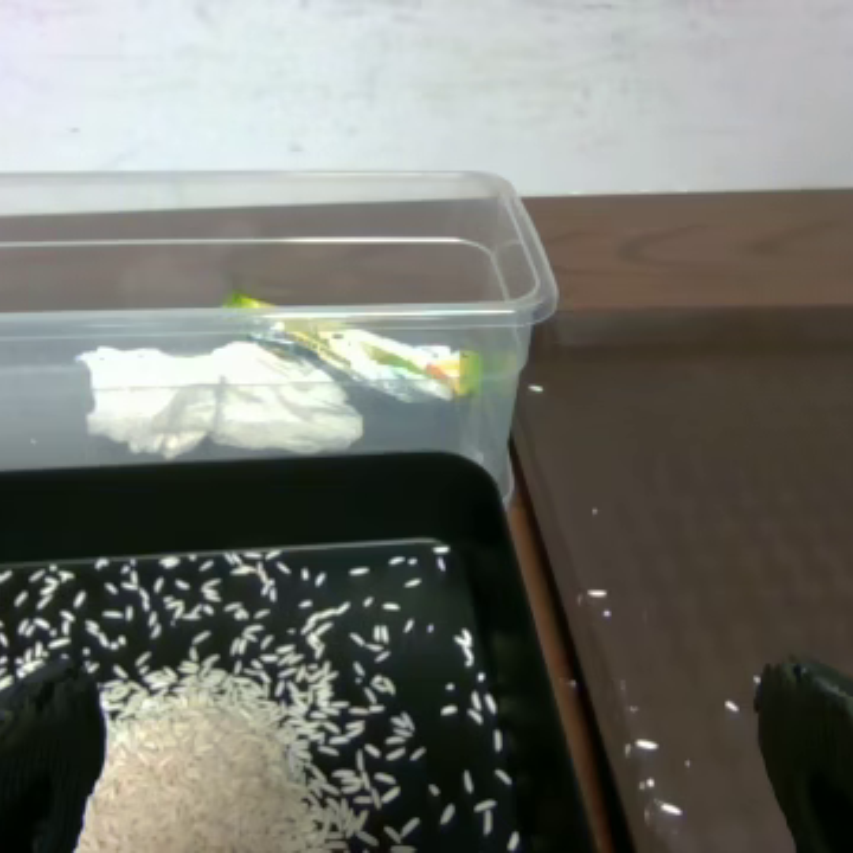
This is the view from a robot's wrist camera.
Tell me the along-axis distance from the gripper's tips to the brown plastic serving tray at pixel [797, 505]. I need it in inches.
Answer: 8.8
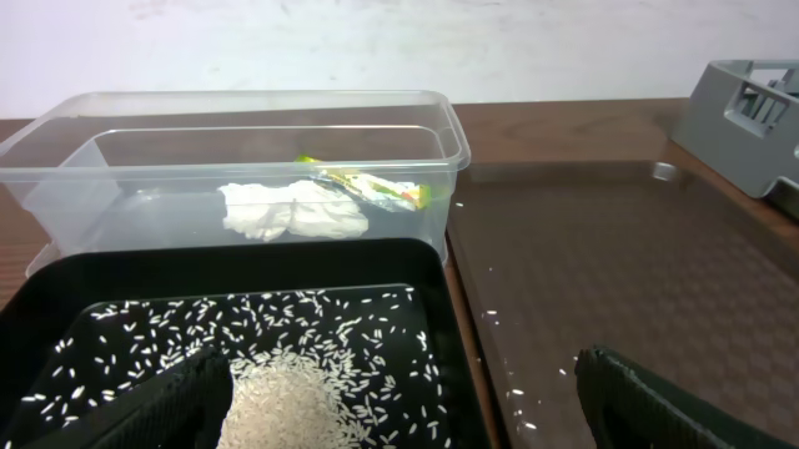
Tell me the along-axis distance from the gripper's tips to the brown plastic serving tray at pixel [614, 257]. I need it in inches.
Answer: 9.3
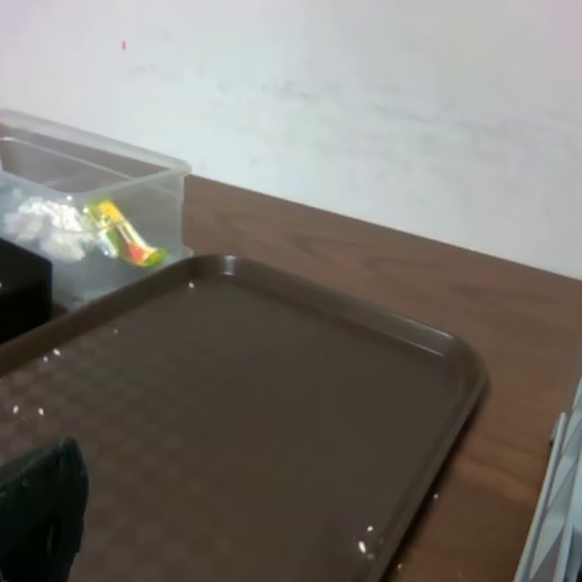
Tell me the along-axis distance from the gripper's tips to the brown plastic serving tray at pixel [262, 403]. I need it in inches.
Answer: 8.8
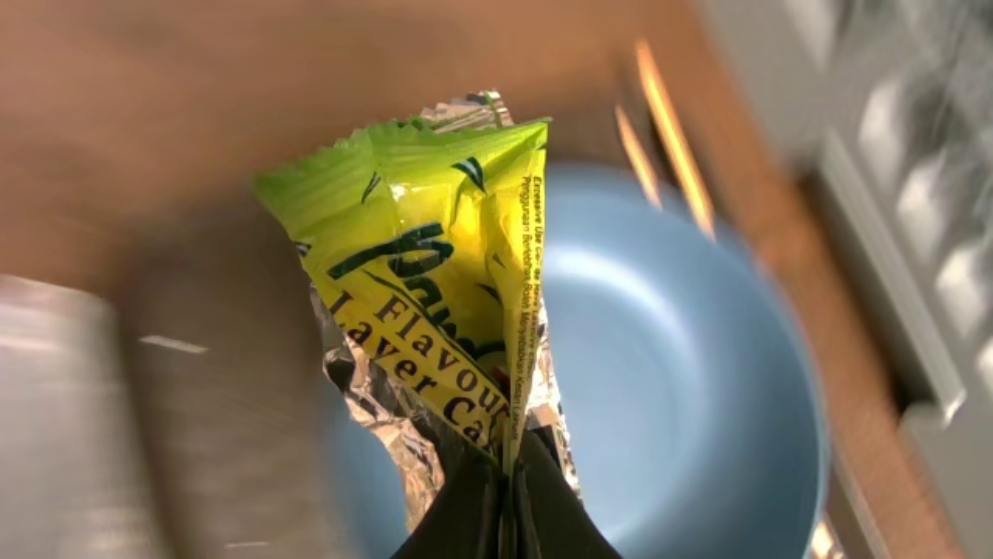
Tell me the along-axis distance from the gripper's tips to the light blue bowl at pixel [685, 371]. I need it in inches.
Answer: 5.5
